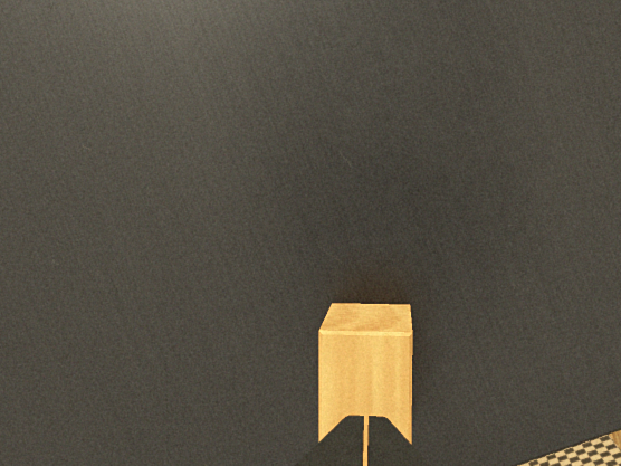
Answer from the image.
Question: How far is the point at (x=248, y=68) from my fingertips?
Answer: 17.1 cm

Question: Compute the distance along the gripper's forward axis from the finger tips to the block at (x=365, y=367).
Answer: 7.3 cm

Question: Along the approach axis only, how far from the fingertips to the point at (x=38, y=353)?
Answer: 12.6 cm

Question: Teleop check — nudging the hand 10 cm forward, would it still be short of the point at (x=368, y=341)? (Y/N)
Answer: N

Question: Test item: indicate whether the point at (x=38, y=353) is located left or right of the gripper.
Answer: Left

